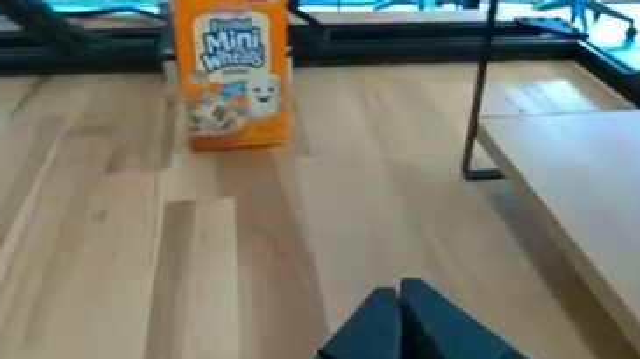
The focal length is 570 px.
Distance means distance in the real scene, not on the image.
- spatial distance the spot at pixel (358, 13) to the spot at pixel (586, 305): 49.2 centimeters
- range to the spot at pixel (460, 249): 33.1 centimeters
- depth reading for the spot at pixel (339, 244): 33.5 centimeters
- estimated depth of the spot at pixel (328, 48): 57.2 centimeters
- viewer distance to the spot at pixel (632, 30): 335.1 centimeters
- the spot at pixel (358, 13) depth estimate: 69.5 centimeters
